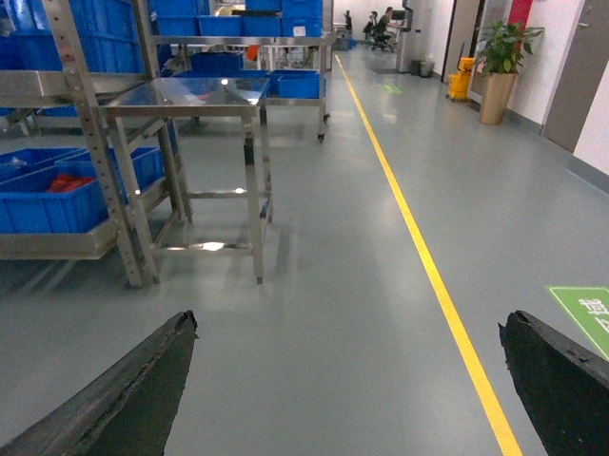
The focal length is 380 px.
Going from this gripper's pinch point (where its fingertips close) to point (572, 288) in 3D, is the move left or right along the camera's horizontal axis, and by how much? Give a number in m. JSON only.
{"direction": "right", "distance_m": 1.167}

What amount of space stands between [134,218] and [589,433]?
5.438ft

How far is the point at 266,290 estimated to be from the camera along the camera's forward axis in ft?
5.510

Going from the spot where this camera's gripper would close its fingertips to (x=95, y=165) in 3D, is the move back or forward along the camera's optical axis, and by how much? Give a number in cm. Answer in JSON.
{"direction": "forward", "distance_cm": 126.5}

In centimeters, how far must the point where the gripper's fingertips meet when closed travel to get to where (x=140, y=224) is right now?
161.6

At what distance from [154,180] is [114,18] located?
0.802m

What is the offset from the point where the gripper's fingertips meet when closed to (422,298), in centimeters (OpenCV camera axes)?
(46.3, 24.5, 153.2)

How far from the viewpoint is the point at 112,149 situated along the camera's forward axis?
165.0 centimetres

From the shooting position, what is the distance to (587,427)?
7.4cm

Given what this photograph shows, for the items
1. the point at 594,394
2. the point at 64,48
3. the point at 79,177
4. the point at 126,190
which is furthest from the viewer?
the point at 79,177

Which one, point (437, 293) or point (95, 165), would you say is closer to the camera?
point (95, 165)

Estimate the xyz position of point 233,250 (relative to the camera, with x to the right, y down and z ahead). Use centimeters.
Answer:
(-32.9, 6.0, 161.5)

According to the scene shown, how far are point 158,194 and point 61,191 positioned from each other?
1.547 ft

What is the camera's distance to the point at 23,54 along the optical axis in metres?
1.518

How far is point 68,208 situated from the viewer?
133.8cm

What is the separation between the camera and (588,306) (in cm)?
160.9

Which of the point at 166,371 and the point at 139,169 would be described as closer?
the point at 166,371

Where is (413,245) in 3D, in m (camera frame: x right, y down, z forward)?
(0.535, 0.049, 2.008)

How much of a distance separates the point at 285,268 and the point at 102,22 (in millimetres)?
1277

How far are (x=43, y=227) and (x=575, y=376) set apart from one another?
164.9 centimetres

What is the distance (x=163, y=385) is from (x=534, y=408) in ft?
0.276

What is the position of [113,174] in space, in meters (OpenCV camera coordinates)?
(-0.733, -0.230, 1.411)

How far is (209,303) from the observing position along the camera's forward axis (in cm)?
160.2

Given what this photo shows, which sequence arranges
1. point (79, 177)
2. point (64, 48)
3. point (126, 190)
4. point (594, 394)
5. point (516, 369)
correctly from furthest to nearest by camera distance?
1. point (79, 177)
2. point (126, 190)
3. point (64, 48)
4. point (516, 369)
5. point (594, 394)

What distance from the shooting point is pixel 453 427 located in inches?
44.57

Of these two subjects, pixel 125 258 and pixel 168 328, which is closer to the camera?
pixel 168 328

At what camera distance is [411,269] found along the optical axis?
1.824 m
